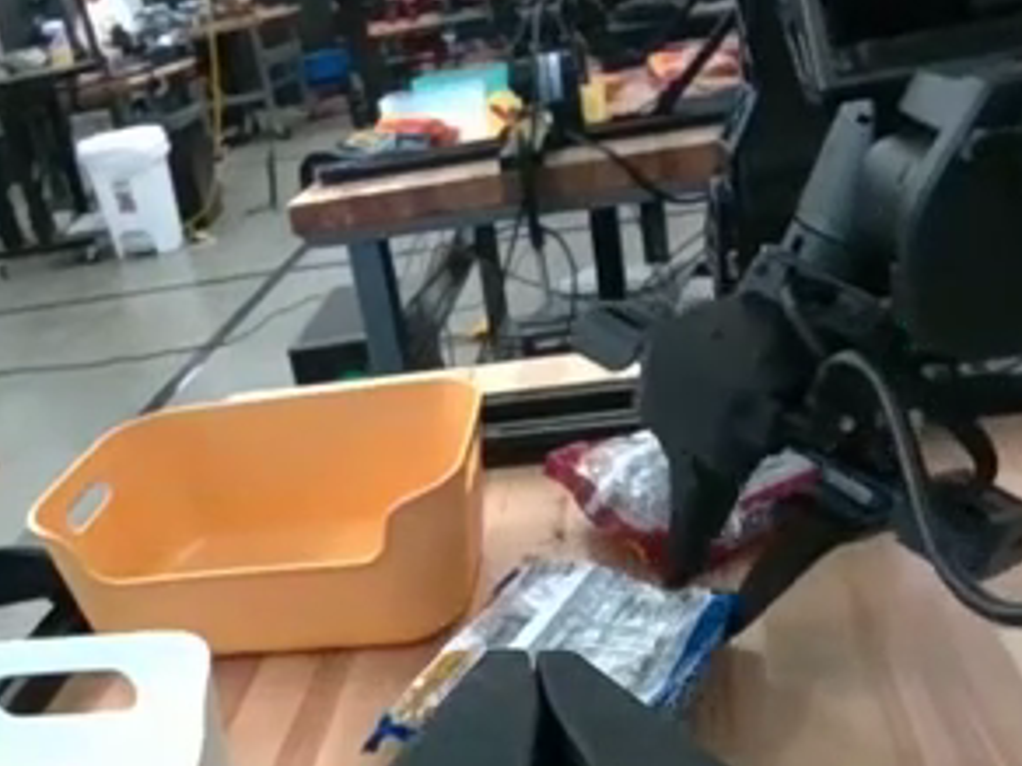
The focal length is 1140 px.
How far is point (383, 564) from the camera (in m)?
0.484
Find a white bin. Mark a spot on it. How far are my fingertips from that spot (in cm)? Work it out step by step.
Where the fingertips would meet: pixel (543, 704), depth ≈ 11.0 cm
White bin: pixel (124, 159), depth ≈ 547.4 cm
Forward = object depth − fingertip depth = 547.4 − 11.0 = 536.4 cm
Right of the fingertips ≈ -153.0 cm
Down from the fingertips ≈ -170.2 cm
Distance = √(forward² + right² + down²) = √(536.4² + (-153.0)² + (-170.2)²) = 583.2 cm
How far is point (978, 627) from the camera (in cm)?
44.7
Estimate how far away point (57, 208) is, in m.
5.792
